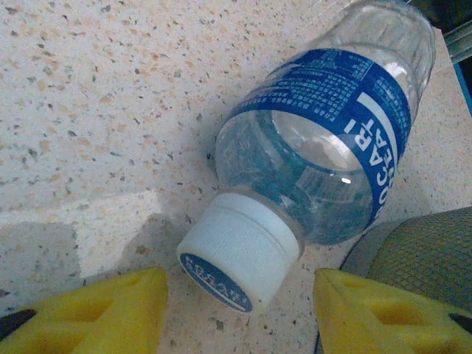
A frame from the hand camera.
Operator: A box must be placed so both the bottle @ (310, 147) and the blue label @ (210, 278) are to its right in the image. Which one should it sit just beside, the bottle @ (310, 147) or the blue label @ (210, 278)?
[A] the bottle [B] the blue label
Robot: B
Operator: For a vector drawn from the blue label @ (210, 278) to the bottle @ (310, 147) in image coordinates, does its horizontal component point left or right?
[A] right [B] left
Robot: A
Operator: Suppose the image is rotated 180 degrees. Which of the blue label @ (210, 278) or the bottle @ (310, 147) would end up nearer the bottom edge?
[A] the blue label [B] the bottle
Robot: B
